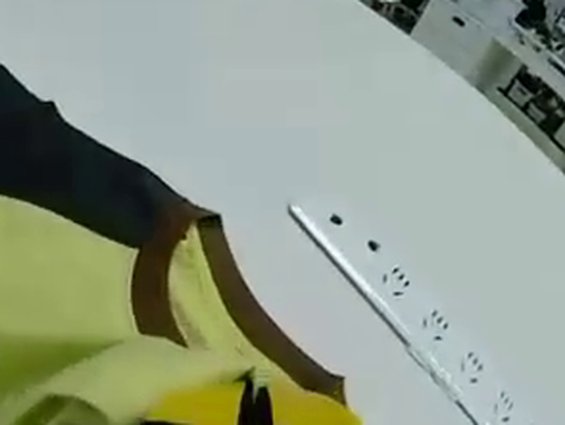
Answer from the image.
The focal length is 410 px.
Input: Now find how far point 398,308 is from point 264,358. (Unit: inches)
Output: 4.3 inches
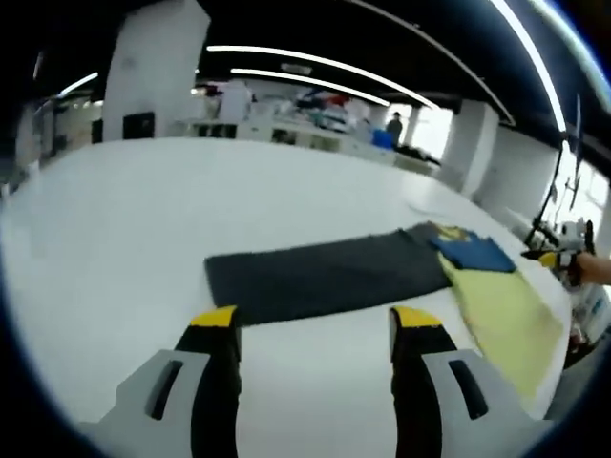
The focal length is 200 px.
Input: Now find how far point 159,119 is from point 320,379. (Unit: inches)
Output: 99.5 inches
